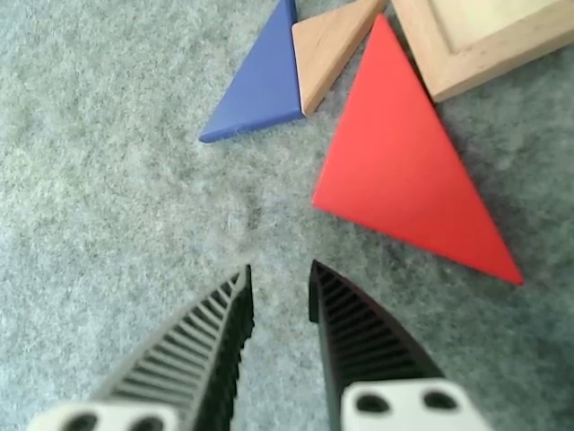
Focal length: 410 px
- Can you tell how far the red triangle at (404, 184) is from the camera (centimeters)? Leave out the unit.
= 11.6
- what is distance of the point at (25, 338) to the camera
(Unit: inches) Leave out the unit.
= 7.2
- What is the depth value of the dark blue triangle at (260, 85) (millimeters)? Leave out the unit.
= 136
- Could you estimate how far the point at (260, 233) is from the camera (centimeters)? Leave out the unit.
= 14.0
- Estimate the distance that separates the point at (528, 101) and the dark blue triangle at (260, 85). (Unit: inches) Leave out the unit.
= 3.1
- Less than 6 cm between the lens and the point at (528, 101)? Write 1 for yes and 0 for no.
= 0
